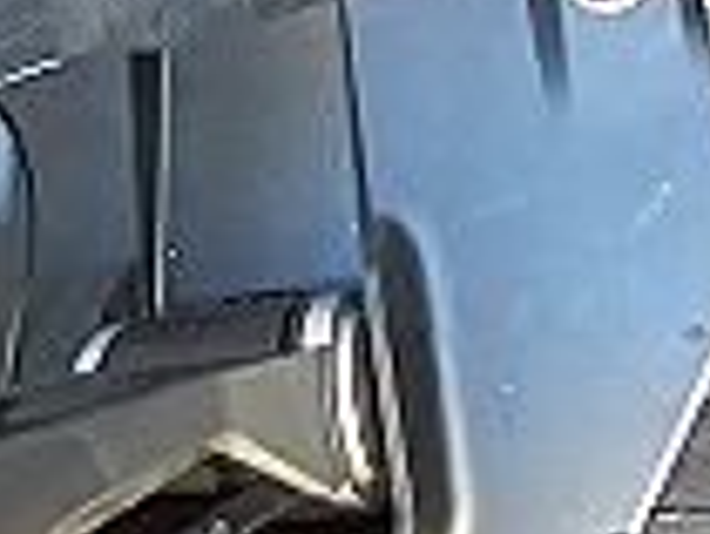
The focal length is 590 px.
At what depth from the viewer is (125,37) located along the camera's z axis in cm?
76.8

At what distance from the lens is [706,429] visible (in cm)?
61.1

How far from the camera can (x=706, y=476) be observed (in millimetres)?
615

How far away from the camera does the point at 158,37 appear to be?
75.7cm
